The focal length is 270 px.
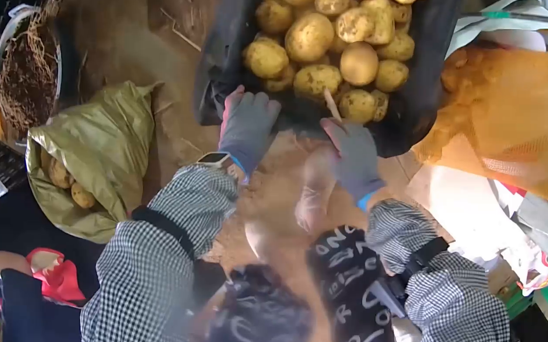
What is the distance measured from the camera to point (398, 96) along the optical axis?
474 mm

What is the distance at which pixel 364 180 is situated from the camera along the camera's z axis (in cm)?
38.1

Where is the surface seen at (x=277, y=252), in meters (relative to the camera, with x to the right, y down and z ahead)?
(0.008, 0.259, 0.837)

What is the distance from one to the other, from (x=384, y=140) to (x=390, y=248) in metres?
0.221

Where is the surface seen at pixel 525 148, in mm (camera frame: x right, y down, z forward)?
(650, -57, 471)

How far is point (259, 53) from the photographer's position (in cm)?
42.2

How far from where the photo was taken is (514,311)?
1074 millimetres

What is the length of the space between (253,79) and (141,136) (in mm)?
382

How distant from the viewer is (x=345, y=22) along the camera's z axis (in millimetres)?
378

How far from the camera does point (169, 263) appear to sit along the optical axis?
0.206m

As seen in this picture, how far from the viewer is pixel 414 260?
0.292m

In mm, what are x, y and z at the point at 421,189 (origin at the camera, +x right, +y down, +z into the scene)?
(505, 67, 832)

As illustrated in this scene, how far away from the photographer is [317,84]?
17.57 inches

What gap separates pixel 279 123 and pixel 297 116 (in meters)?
0.035

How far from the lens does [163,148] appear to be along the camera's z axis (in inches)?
30.52
